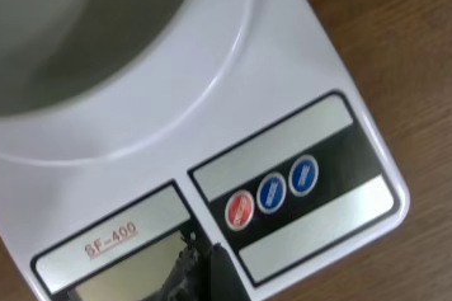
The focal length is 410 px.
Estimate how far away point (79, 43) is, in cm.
14.5
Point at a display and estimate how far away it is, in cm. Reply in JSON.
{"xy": [123, 286], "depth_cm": 16.6}
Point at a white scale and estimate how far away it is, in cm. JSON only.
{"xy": [221, 149], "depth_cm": 16.1}
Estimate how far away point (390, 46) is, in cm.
18.0
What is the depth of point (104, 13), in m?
0.145
